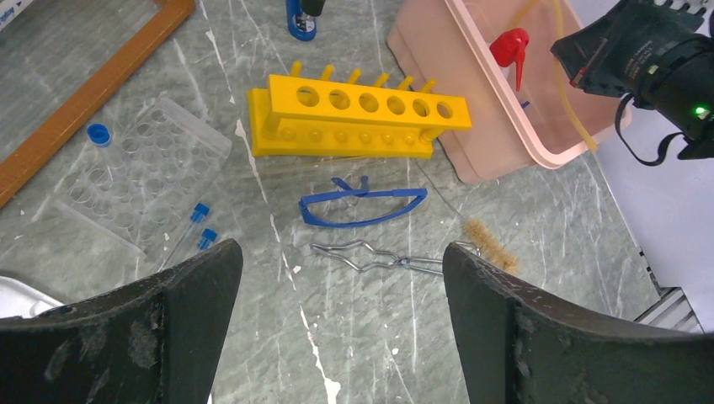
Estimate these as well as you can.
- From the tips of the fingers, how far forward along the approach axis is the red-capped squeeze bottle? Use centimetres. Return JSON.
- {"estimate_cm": 31.9}
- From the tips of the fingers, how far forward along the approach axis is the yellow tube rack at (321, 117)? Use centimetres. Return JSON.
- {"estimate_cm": 19.8}
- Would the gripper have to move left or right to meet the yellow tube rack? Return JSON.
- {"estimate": "left"}
